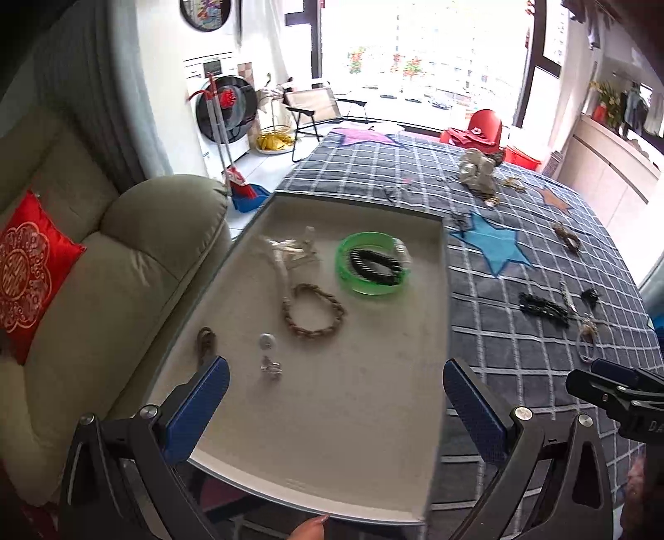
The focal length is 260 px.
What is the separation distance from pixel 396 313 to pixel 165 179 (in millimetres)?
649

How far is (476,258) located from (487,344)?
11.8 centimetres

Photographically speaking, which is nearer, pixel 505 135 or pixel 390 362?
pixel 390 362

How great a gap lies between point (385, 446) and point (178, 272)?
470 mm

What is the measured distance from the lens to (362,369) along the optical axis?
196 mm

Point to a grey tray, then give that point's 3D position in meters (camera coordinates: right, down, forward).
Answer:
(357, 415), at (0.017, 0.097, 0.174)

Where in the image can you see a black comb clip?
(375, 265)

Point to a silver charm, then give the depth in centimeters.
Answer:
(267,347), 18.4 centimeters

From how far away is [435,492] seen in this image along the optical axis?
0.429ft

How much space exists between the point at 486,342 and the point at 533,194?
445 millimetres

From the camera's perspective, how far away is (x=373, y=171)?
41.5 cm

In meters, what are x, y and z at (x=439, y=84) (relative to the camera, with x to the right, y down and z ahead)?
(0.870, -1.661, 1.519)

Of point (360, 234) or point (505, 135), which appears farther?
point (505, 135)

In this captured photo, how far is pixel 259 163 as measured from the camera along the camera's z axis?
5.626 ft

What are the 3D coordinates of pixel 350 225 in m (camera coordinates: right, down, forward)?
(0.019, -0.070, 0.301)

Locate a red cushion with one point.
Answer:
(28, 273)

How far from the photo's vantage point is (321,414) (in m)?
0.174

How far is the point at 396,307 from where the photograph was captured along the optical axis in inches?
9.20

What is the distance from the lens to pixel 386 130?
5.254 feet

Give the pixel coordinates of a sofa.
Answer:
(103, 282)

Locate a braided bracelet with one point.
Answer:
(313, 311)

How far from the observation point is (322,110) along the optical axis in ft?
4.818

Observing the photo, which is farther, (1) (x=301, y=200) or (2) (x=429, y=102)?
(2) (x=429, y=102)
